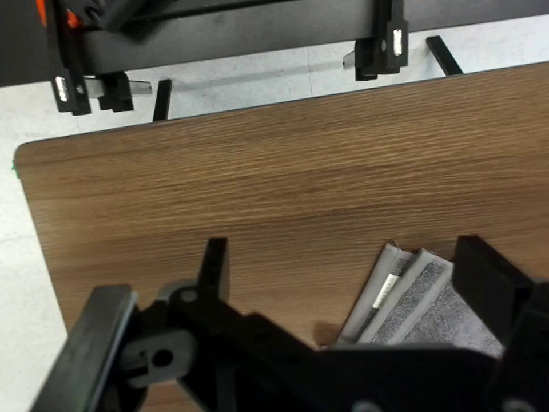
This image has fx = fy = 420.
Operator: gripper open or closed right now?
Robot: It looks open.
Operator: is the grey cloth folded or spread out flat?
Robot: The grey cloth looks folded.
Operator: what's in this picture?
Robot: A wood-grain tabletop seen from above with a grey cloth on it, black gripper parts in the foreground and a dark surface with black hardware along the top.
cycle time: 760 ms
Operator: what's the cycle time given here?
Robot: The cycle time is 760 ms.
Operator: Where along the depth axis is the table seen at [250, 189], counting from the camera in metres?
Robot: Around 0.420 metres.
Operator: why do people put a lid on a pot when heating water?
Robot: The lid keeps heat in, so the water boils sooner.
